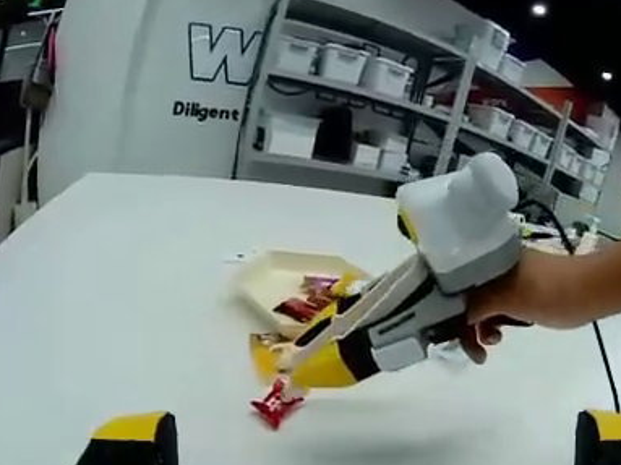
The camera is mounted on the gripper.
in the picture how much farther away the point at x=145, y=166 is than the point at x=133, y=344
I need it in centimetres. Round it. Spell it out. two hundred eighteen centimetres
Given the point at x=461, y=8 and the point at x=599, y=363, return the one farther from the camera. the point at x=461, y=8
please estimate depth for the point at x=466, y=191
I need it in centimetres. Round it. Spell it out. nineteen centimetres
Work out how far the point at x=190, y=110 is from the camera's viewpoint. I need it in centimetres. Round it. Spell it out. two hundred fifty centimetres
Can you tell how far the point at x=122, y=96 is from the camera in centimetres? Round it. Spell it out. two hundred eight centimetres
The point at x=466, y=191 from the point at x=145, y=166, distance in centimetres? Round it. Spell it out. two hundred seventy-seven centimetres
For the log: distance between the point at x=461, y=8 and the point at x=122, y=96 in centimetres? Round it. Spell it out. three hundred fifteen centimetres
